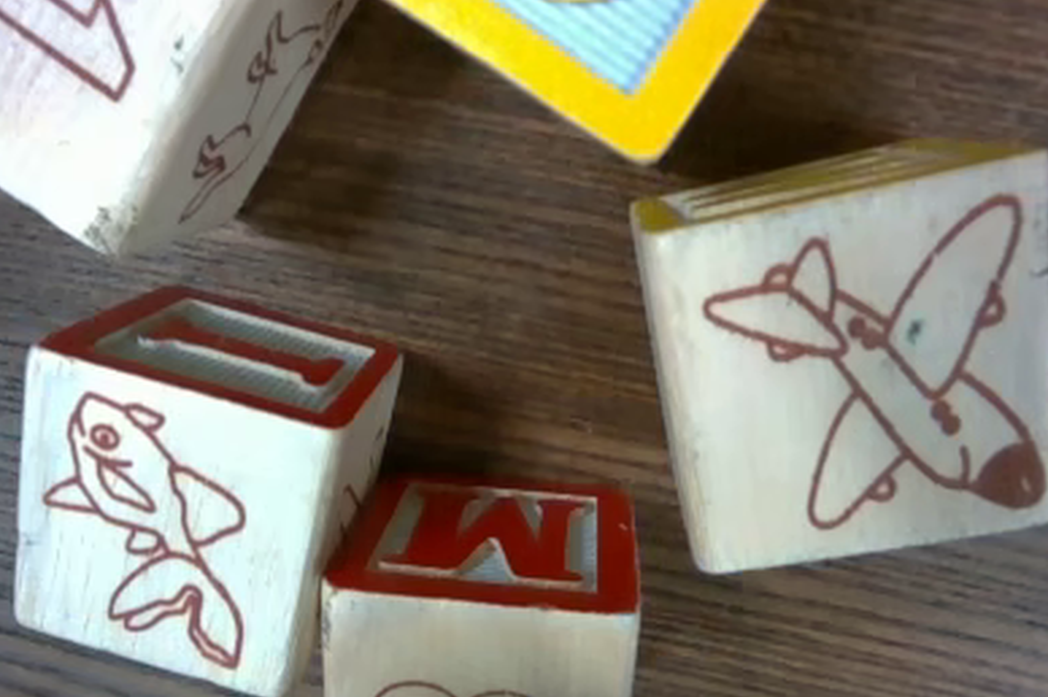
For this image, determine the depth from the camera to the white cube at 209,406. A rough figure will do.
Looks like 8 cm.
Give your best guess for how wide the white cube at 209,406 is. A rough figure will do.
3 cm wide.
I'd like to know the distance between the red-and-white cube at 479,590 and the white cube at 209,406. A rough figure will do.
It comes to 3 cm.
